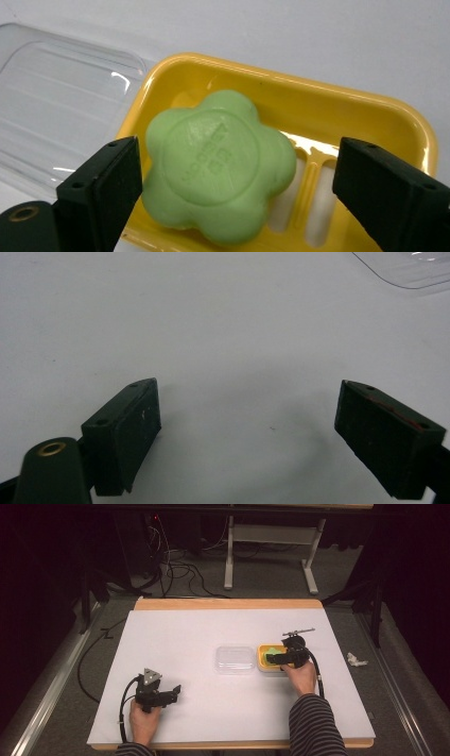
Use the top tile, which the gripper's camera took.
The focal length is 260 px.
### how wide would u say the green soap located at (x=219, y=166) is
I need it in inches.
approx. 2in

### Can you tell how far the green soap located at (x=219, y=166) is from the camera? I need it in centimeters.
approx. 10cm

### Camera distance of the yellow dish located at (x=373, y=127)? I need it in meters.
approx. 0.12m

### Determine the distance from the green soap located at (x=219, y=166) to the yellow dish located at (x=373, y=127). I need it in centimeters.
approx. 7cm

